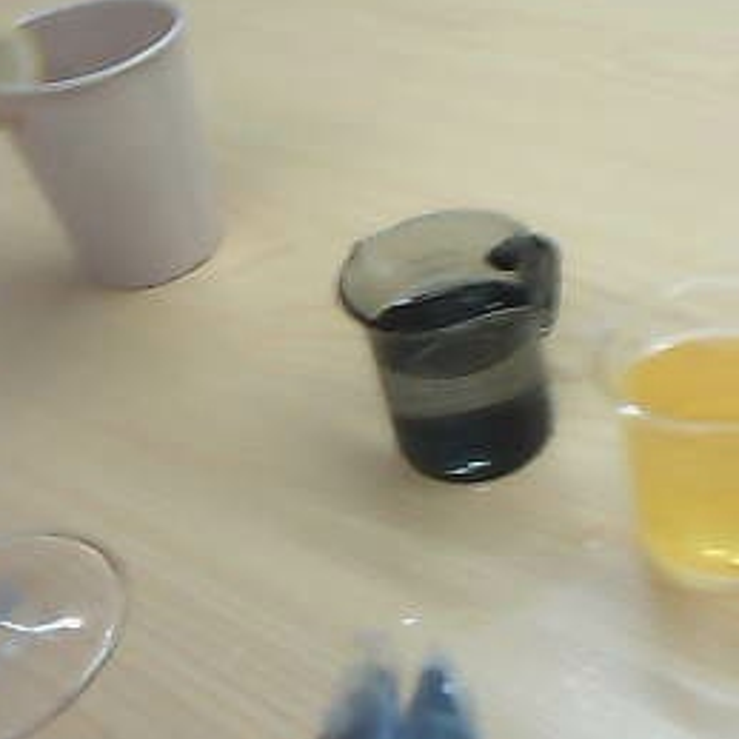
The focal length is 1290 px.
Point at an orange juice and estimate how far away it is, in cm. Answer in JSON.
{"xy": [720, 449], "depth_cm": 31.2}
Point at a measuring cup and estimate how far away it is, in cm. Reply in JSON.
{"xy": [731, 378], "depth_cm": 34.1}
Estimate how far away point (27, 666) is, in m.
0.345
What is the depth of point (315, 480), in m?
0.393
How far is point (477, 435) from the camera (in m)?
0.375
